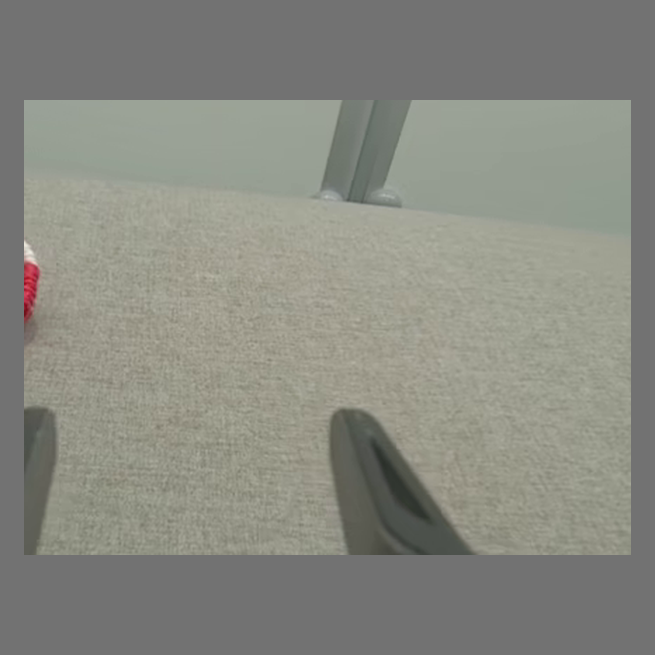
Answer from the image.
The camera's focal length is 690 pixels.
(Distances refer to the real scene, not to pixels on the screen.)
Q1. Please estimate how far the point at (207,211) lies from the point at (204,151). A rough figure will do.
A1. approximately 353 mm

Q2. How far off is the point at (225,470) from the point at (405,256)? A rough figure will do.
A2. approximately 184 mm

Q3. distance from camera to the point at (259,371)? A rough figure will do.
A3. approximately 252 mm

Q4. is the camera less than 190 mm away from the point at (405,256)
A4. no

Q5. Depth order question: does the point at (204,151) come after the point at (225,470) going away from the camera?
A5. yes

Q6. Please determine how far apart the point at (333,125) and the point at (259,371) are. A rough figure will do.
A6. approximately 505 mm

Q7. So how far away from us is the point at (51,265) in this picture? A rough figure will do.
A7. approximately 280 mm

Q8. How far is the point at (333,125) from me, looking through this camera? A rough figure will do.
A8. approximately 710 mm

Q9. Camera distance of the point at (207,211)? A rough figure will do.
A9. approximately 365 mm

